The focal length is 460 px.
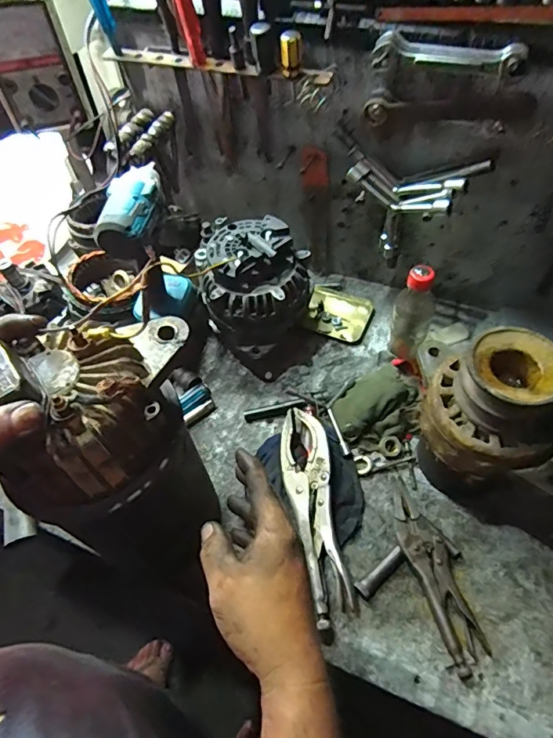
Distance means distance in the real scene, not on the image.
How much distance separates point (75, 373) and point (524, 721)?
55.0 centimetres

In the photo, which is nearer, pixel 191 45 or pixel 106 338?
pixel 106 338

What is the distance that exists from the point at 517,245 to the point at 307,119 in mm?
348

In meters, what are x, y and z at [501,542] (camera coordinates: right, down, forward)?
(0.277, 0.214, 0.565)

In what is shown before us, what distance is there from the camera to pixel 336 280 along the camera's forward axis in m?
0.84

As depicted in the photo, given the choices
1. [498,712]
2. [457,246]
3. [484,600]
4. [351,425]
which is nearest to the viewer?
[498,712]

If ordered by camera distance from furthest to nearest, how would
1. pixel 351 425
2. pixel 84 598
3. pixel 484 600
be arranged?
pixel 84 598
pixel 351 425
pixel 484 600

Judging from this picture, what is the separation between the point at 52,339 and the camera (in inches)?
14.18

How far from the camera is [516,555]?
1.818 ft

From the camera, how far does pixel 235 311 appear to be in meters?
0.63

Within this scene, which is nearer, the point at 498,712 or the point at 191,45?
the point at 498,712

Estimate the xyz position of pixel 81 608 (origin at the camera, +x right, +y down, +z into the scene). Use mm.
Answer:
(-578, 708, 1358)

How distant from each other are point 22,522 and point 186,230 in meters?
0.51

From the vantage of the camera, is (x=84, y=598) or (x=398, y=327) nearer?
(x=398, y=327)

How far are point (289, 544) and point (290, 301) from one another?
377 millimetres

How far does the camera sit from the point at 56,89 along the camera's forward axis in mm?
708

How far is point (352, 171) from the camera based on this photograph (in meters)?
0.59

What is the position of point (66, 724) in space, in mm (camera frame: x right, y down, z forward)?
(-132, 223, 288)

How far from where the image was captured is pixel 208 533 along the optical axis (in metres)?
0.37

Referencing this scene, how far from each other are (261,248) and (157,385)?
1.022 feet

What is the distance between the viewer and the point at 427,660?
499mm

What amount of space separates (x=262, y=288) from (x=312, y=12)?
0.33m

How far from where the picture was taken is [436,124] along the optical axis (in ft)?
1.89
